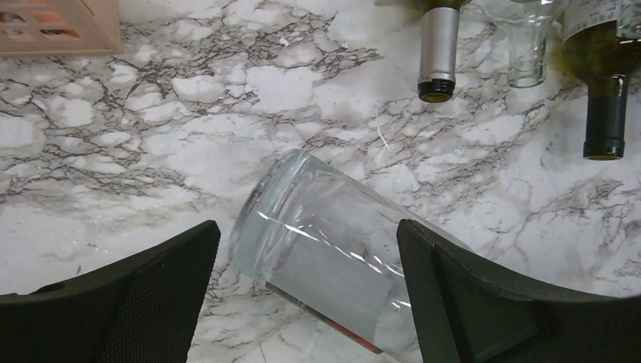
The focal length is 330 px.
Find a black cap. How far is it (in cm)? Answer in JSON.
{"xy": [435, 90], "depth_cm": 25.2}
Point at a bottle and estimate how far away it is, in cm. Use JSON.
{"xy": [602, 45], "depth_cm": 29.6}
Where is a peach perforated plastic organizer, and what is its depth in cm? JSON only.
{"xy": [47, 26], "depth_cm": 21.1}
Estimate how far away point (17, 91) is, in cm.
23.7
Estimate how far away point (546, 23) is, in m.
0.291
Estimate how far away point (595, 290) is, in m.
0.344
